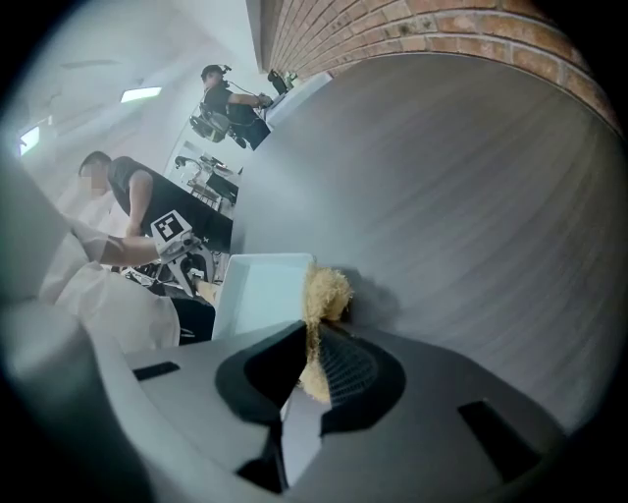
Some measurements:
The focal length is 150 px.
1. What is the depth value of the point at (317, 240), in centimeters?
About 19.6 centimeters
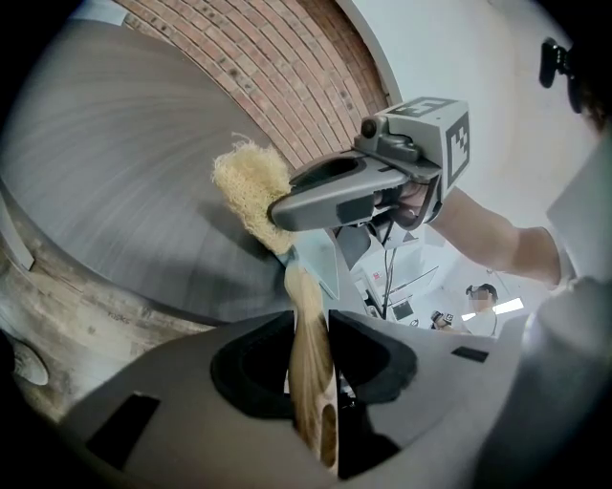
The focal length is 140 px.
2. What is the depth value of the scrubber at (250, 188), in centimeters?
About 9.0 centimeters
